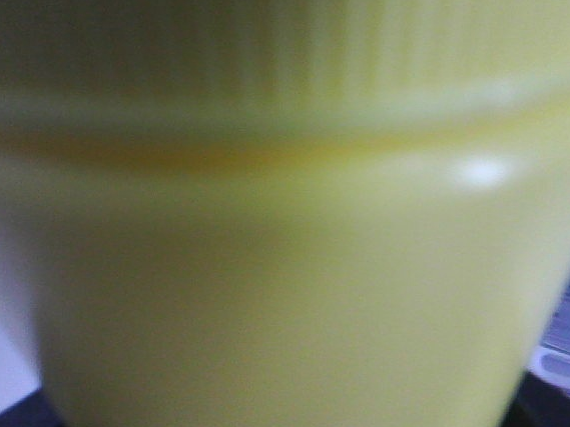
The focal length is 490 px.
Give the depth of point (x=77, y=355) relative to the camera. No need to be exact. ~3 inches
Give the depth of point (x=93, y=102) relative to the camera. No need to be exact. ~3 inches
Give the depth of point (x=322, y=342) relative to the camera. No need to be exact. ~3 inches
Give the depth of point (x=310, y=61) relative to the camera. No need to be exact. ~3 inches
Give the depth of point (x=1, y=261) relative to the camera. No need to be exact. ~3 inches
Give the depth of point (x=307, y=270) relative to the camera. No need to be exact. ~3 inches
